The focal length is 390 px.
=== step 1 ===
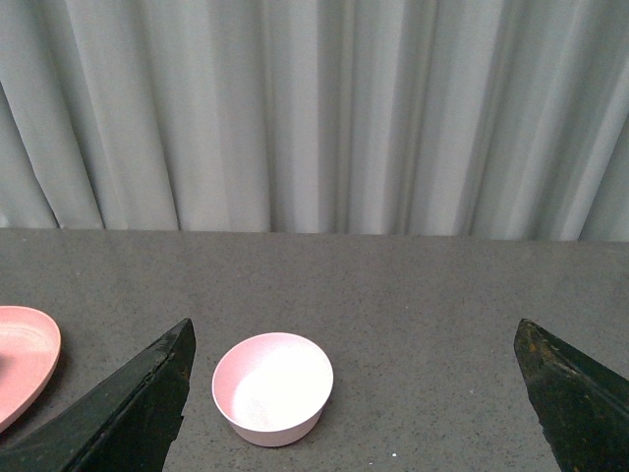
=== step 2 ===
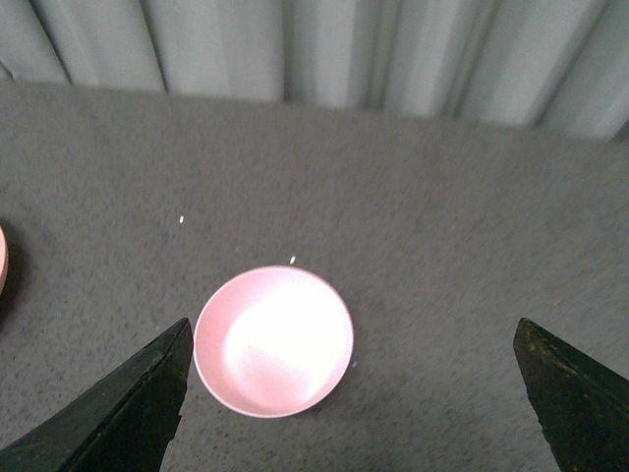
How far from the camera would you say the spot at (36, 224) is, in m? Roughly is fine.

0.42 m

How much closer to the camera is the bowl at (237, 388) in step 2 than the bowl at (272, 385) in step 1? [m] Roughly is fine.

0.13 m

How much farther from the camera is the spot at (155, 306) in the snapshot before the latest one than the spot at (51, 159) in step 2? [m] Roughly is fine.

0.08 m

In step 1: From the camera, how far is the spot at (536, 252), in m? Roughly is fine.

0.69 m

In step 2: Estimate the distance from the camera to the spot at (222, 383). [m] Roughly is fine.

0.30 m

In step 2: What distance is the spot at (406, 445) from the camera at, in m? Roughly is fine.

0.29 m

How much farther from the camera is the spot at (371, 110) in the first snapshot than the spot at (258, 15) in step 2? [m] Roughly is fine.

0.19 m

